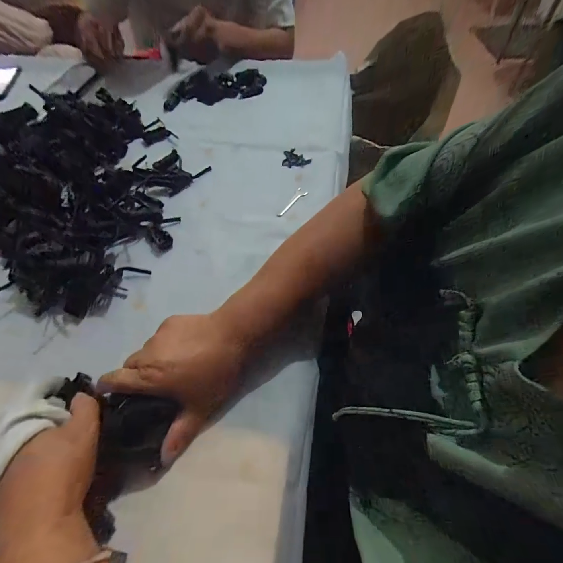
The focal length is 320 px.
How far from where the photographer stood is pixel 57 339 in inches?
13.48

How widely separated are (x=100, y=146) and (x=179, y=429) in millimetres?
470

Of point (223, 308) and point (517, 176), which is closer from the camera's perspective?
point (517, 176)

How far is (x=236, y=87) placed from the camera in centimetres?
65.6

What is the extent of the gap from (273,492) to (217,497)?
46mm

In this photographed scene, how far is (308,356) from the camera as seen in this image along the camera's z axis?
297 mm

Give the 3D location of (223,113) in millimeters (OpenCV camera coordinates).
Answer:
(-120, -350, 658)

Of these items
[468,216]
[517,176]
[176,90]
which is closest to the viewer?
[517,176]

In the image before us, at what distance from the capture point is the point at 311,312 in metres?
0.29

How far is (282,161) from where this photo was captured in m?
0.50

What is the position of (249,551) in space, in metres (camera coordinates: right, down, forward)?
(-0.024, 0.207, 0.242)

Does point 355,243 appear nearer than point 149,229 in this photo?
Yes

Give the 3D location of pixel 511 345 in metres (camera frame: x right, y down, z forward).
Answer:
(0.124, 0.034, 0.170)

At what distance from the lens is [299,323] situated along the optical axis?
0.29 meters

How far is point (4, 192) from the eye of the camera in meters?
0.41

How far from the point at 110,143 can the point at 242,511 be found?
0.56 metres

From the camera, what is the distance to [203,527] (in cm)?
24.9

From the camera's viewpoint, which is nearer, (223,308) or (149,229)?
(223,308)

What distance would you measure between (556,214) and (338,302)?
162 millimetres

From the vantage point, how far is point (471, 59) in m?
0.56

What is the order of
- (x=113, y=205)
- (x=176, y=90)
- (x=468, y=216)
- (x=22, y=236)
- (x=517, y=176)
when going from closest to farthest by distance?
(x=517, y=176) < (x=468, y=216) < (x=22, y=236) < (x=113, y=205) < (x=176, y=90)

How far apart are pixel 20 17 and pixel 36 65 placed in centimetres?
73.0

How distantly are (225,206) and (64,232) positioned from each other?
0.685ft
